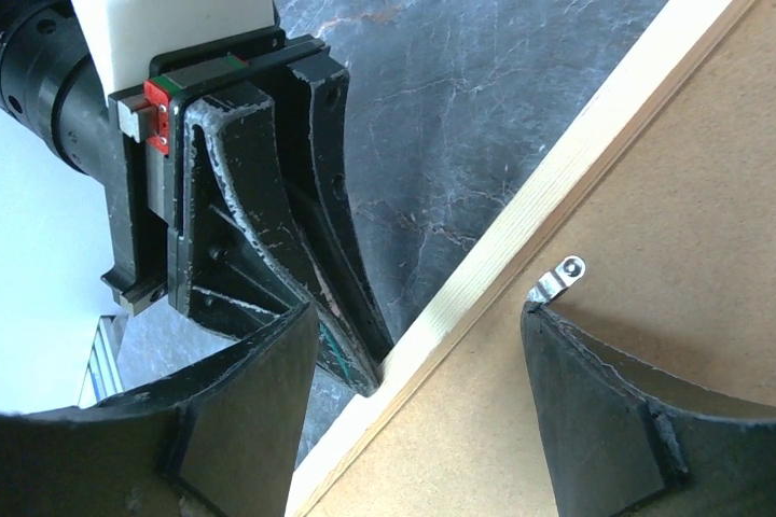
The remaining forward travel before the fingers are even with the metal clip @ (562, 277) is 0.8 cm.
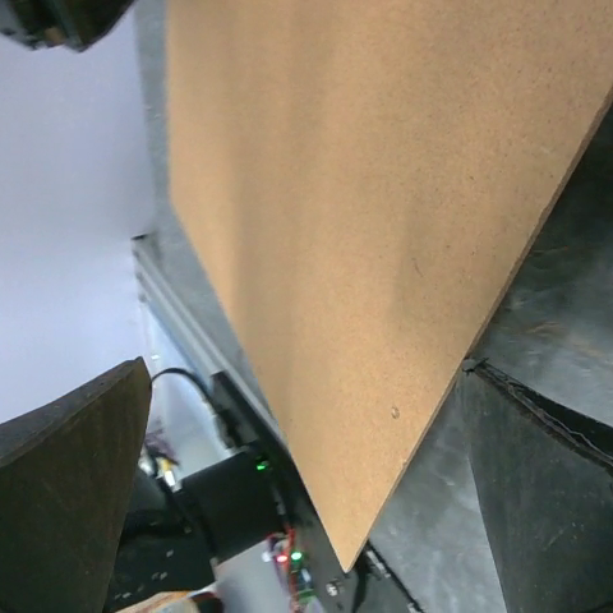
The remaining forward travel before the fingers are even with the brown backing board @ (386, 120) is 8.5 cm.
